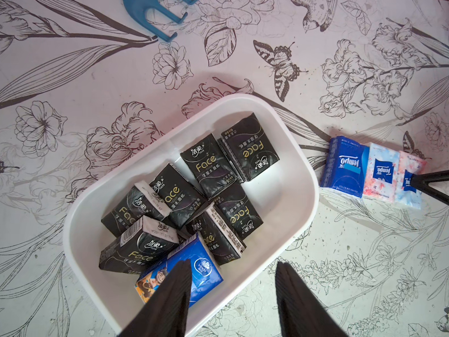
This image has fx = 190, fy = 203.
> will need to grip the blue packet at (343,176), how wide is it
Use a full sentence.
Width-wise, the blue packet at (343,176) comes in at 2.2in.
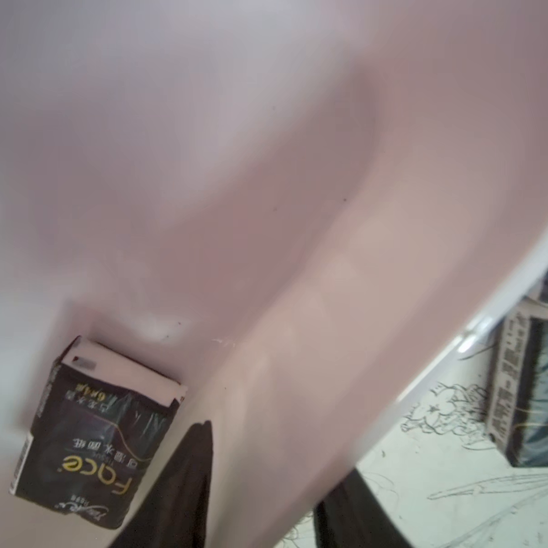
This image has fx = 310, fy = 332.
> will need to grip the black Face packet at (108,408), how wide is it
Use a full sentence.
Width-wise, the black Face packet at (108,408) comes in at 1.7in.
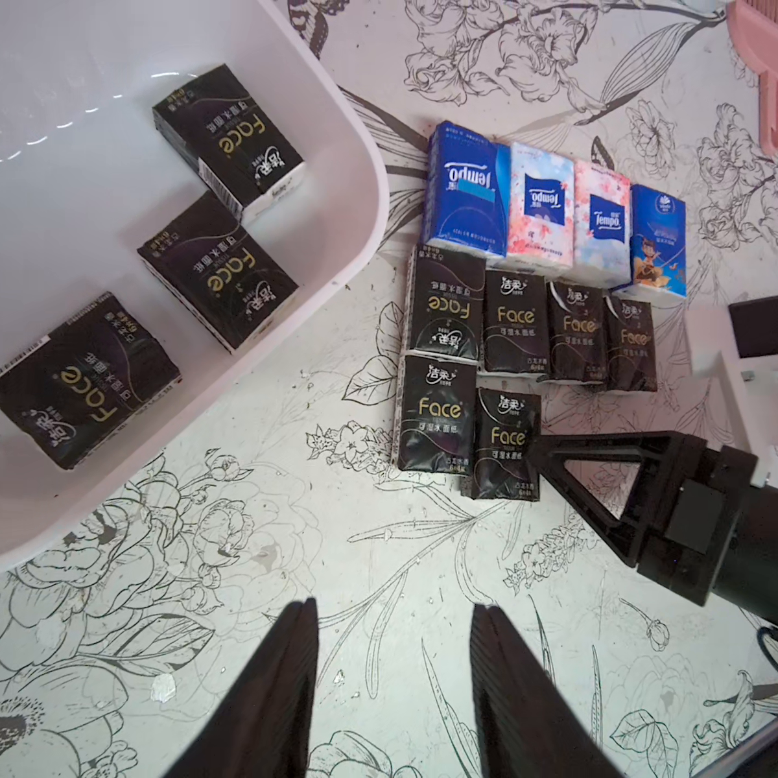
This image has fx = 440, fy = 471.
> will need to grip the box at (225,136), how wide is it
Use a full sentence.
Width-wise, the box at (225,136) comes in at 1.8in.
